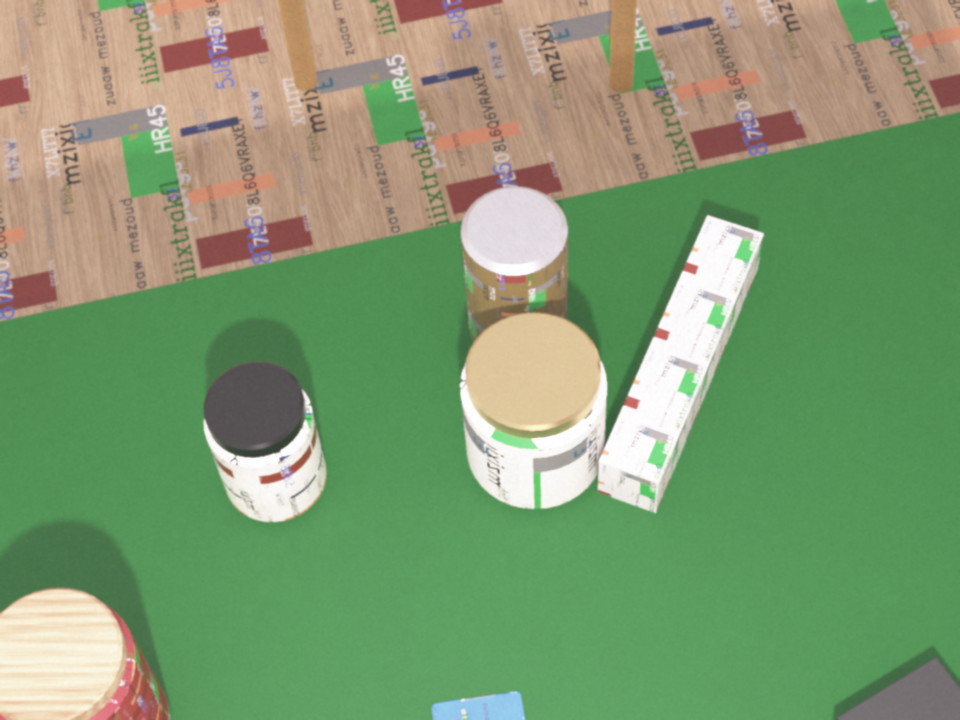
depth to the jar @ (264,441) (inches) = 41.9
range to the box @ (679,365) (inches) = 45.0
pixel (558,405) camera distance (inches) = 41.8
the can @ (513,257) range from camera (inches) = 43.3
farther of pixel (152,389) and pixel (185,206) = pixel (185,206)
d(pixel (920,643), the box @ (679,365)) (inches) = 8.9
measured depth of pixel (496,266) (inches) = 43.2
